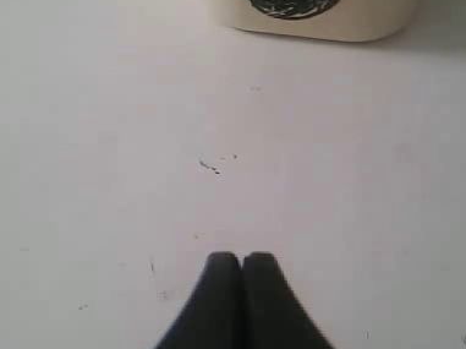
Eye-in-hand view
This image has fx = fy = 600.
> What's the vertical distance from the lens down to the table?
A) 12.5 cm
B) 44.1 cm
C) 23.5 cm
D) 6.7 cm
C) 23.5 cm
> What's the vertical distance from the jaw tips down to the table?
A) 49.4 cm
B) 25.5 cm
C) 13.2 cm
C) 13.2 cm
